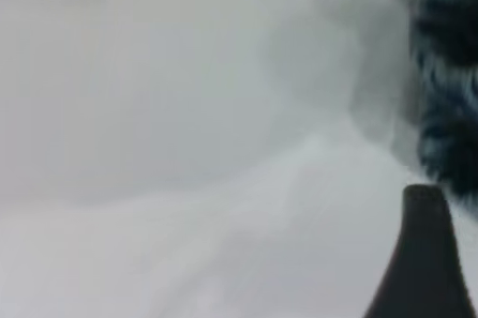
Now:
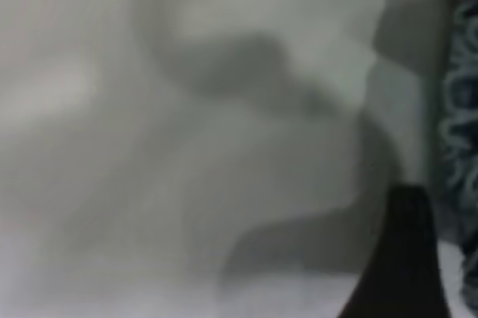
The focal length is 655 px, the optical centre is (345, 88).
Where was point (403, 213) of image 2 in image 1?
on the gripper
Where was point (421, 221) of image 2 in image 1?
on the gripper
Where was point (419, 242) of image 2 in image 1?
on the gripper
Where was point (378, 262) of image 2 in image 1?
on the gripper
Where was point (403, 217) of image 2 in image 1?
on the gripper
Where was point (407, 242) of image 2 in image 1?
on the gripper
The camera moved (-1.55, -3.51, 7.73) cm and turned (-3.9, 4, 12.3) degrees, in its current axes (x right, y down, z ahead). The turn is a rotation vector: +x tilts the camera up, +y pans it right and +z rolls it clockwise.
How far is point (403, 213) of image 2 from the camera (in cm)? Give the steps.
Match in image 1: it moves with the camera, so can't triangulate
Estimated depth ≈ 11.4 cm
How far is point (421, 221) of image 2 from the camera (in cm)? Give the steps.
Match in image 1: it moves with the camera, so can't triangulate
Estimated depth ≈ 11.1 cm
